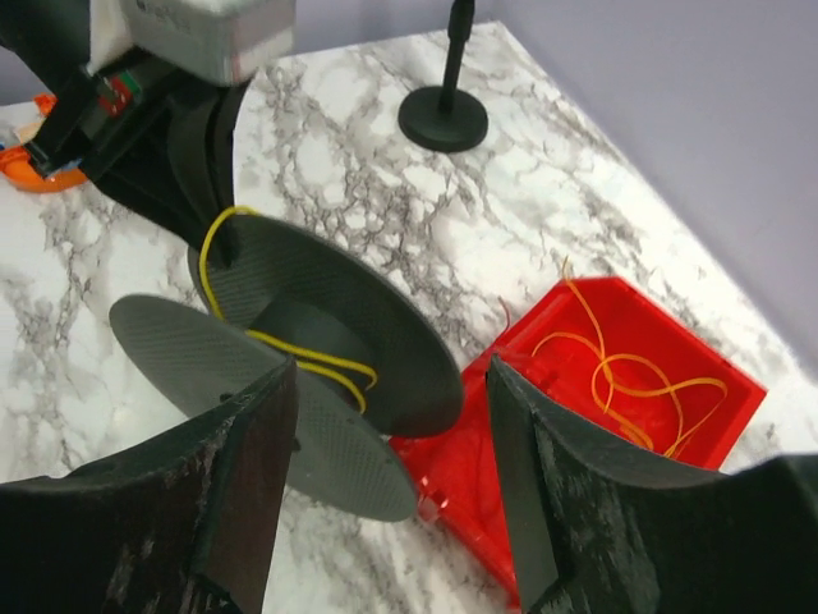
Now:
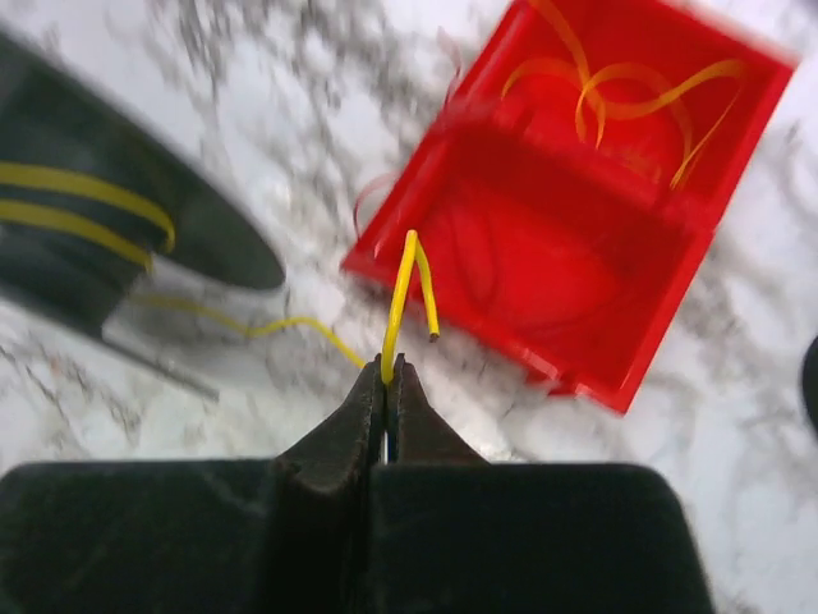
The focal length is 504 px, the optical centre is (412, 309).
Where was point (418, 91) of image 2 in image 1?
[469, 331]
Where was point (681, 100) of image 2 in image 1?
[676, 393]
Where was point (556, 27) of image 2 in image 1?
[585, 313]
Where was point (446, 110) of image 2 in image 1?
[489, 351]
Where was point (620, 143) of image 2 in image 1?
[625, 413]
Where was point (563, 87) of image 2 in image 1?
[583, 357]
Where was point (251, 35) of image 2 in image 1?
hidden
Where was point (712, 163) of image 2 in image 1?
[699, 449]
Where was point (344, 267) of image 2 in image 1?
hidden
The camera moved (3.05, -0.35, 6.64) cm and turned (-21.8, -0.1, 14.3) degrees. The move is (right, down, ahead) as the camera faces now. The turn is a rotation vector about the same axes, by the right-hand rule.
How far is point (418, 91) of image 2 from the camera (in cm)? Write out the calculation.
In image 1: (469, 331)
Lens distortion: small
Without the rotation = (469, 331) rotated by (21.8, 0.1, -14.3) degrees = (452, 118)
Shift in x = 452 - 418 = 34 px
Pixels from centre = 452 - 412 = 40 px
Depth = (focal length × move right - pixels from centre × move ahead) / shift = (504 × 3.05 - 40 × 6.64) / 34 = (1537.2 - 265.6) / 34 = 1271.6 / 34 = 37.4 cm
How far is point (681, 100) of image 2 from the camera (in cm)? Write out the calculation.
In image 1: (676, 393)
Lens distortion: small
Without the rotation = (676, 393) rotated by (21.8, 0.1, -14.3) degrees = (675, 129)
Shift in y = 129 - 100 = 29 px
Pixels from centre = 129 - 309 = -180 px
Depth = (focal length × move down - pixels from centre × move ahead) / shift = (504 × (-0.35) - (-180) × 6.64) / 29 = (-176.4 - (-1195.2)) / 29 = 1018.8 / 29 = 35.1 cm
